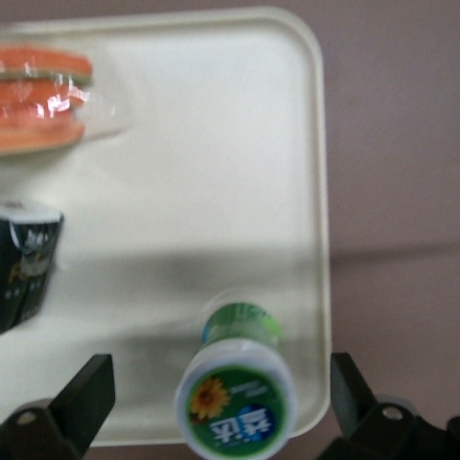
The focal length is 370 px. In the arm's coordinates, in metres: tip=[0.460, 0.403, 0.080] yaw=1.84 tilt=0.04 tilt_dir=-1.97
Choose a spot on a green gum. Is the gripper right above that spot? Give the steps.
Green gum: at (235, 405)
Going straight down, the gripper lands at: (227, 347)
Offset right in the image ≈ 0.003 m
Offset up in the image ≈ -0.025 m
Image right, in the arm's axes = (cos(yaw), sin(yaw)) = (cos(1.84), sin(1.84)) = (-0.266, 0.964)
Image up, in the arm's axes = (-sin(yaw), cos(yaw)) = (-0.964, -0.266)
Move = offset right × image right + offset up × image up = 0.003 × (-0.266, 0.964) + (-0.025) × (-0.964, -0.266) = (0.023, 0.010) m
Goal = tip + move = (0.460, 0.403) + (0.023, 0.010) = (0.483, 0.413) m
Length of the move = √(0.023² + 0.010²) = 0.025 m
Lined up (within 0.02 m)? 0.025 ≥ 0.02, so no
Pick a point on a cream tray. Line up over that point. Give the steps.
Cream tray: at (224, 145)
Going straight down, the gripper lands at: (227, 347)
Offset right in the image ≈ -0.007 m
Offset up in the image ≈ 0.098 m
Image right, in the arm's axes = (cos(yaw), sin(yaw)) = (cos(1.84), sin(1.84)) = (-0.266, 0.964)
Image up, in the arm's axes = (-sin(yaw), cos(yaw)) = (-0.964, -0.266)
Move = offset right × image right + offset up × image up = -0.007 × (-0.266, 0.964) + 0.098 × (-0.964, -0.266) = (-0.093, -0.033) m
Goal = tip + move = (0.460, 0.403) + (-0.093, -0.033) = (0.367, 0.370) m
Length of the move = √((-0.093)² + (-0.033)²) = 0.099 m
Lined up before the move (within 0.02 m)? 0.099 ≥ 0.02, so no
